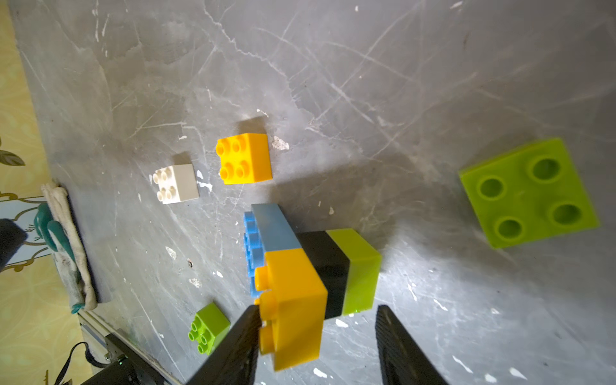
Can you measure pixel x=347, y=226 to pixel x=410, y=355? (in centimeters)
8.0
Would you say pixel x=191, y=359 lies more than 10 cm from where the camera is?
Yes.
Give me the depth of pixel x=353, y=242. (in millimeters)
118
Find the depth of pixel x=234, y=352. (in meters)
0.068
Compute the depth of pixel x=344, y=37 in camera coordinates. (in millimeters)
124
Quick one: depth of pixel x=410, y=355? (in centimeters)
6.7
